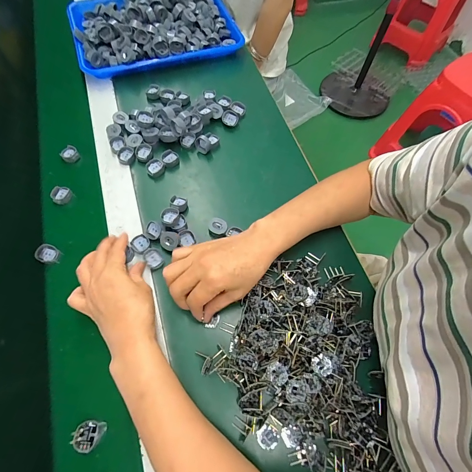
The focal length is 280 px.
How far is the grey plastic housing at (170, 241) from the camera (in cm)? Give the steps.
Endpoints: (169, 231), (169, 251)
Actual span ~ 3.0 cm
Apparent span = 251 - 231 = 20 px
Distance from the camera = focal length * actual span / apparent span = 280 * 3.0 / 20 = 42.0 cm
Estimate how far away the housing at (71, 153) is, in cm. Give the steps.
Endpoints: (64, 148), (76, 162)
Actual span ~ 3.2 cm
Apparent span = sqrt((76 - 64)**2 + (162 - 148)**2) = 18 px
Distance from the camera = focal length * actual span / apparent span = 280 * 3.2 / 18 = 49.8 cm
